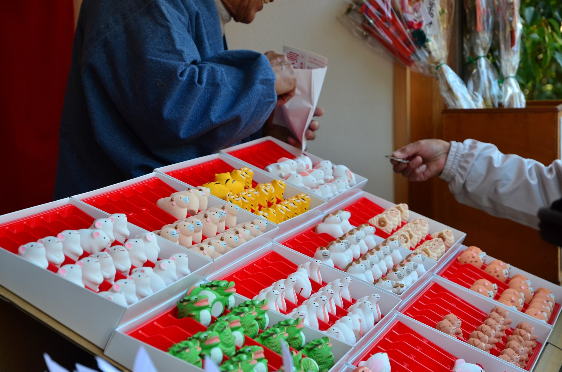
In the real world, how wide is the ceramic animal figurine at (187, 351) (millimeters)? 38 mm
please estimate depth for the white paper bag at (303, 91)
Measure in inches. 61.2 in
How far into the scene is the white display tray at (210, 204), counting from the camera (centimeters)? 126.2 cm
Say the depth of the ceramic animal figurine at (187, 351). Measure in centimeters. 89.9 cm
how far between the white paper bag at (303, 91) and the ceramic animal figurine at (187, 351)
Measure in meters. 0.785 m
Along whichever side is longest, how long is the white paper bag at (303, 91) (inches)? 8.1 in
